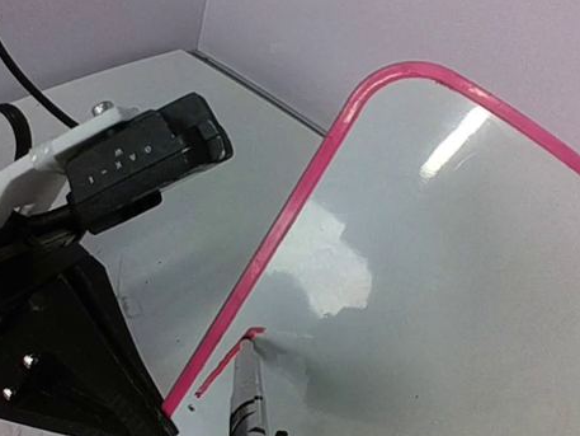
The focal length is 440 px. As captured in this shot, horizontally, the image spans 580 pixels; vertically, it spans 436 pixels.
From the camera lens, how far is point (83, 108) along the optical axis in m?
0.516

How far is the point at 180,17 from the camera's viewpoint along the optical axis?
69.8 centimetres

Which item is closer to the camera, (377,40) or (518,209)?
(518,209)

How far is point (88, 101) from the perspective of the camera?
0.532 m

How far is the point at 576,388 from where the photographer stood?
0.117 metres

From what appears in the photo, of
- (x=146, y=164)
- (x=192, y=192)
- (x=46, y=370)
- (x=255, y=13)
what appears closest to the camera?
(x=146, y=164)

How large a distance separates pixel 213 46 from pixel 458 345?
737 mm

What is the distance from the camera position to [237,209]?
1.473ft

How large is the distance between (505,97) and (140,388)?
0.495 meters

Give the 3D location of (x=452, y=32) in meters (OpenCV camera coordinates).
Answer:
(0.199, -0.224, 0.477)

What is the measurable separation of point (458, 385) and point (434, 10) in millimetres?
481

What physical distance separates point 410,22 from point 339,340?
0.485m

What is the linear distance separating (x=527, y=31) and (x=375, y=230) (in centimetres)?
43.0

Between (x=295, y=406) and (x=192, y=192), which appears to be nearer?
(x=295, y=406)

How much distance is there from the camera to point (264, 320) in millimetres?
144

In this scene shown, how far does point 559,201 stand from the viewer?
120 mm

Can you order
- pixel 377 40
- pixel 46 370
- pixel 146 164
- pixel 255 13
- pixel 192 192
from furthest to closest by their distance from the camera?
pixel 255 13, pixel 377 40, pixel 192 192, pixel 46 370, pixel 146 164

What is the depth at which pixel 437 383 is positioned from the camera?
130mm

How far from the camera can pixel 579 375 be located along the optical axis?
117mm

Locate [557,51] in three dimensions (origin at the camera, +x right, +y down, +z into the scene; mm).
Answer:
(300, -186, 405)

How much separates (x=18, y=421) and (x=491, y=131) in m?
0.198

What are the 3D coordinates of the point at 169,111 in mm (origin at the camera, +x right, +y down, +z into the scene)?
(-37, -33, 129)
